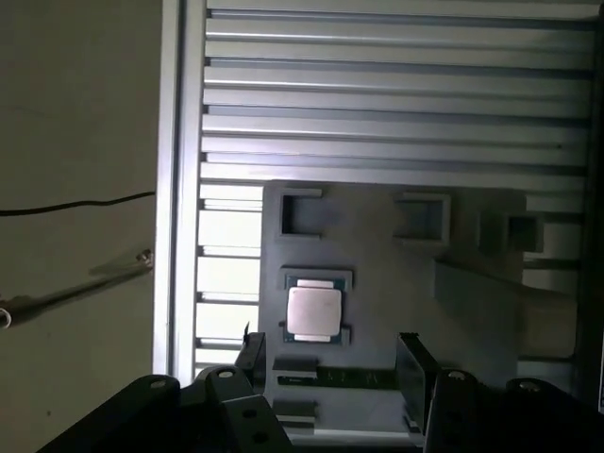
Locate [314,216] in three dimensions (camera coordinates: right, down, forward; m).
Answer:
(0.010, -0.012, 0.307)

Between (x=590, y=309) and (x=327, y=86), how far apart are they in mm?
282

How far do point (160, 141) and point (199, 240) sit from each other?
0.293 feet

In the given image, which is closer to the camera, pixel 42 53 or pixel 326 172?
pixel 326 172

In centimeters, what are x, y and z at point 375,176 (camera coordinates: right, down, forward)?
(6.0, -4.5, 31.1)

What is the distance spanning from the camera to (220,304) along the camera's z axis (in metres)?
0.318

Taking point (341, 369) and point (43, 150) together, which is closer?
point (341, 369)

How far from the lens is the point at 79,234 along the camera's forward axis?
1142mm

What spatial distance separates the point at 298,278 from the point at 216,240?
78mm

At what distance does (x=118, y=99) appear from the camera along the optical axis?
112.4 centimetres

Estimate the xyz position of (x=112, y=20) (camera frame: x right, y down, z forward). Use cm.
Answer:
(-57.5, -63.8, 111.5)

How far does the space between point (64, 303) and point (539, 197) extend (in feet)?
1.875

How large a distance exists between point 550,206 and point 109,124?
3.882 ft

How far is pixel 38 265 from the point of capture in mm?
1149

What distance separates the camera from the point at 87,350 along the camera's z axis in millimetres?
1158

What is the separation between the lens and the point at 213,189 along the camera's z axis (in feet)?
1.032

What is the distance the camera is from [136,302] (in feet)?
3.754

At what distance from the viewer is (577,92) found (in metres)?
0.306

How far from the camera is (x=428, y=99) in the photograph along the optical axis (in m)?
0.309

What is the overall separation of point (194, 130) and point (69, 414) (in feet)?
4.172

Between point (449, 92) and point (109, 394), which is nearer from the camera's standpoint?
point (449, 92)
